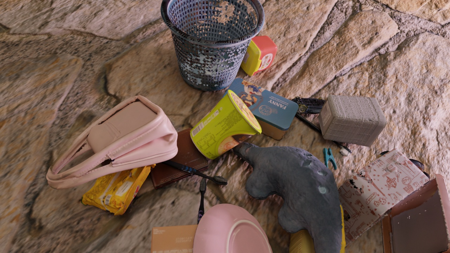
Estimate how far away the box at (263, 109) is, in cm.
76.2
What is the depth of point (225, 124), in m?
0.62
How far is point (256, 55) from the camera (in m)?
0.81
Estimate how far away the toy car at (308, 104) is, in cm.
79.7
